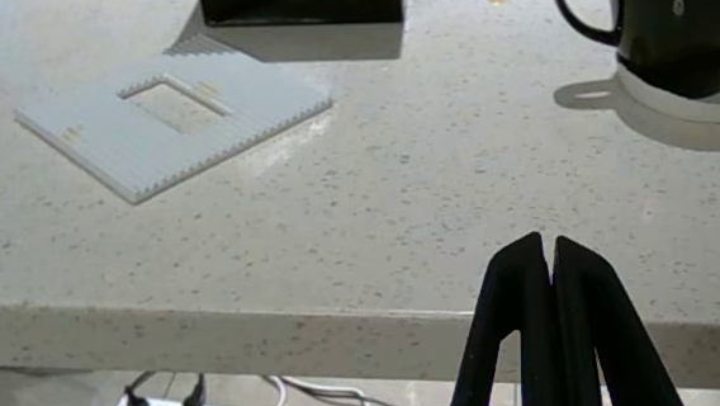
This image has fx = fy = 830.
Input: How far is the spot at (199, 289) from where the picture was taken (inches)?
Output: 14.3 in
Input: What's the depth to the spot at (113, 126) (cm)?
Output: 47.9 cm
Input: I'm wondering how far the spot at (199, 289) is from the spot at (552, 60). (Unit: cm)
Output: 26.9 cm
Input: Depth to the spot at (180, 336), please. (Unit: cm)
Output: 36.4 cm
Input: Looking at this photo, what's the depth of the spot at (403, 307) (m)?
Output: 0.341 m
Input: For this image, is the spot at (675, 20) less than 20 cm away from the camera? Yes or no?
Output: no
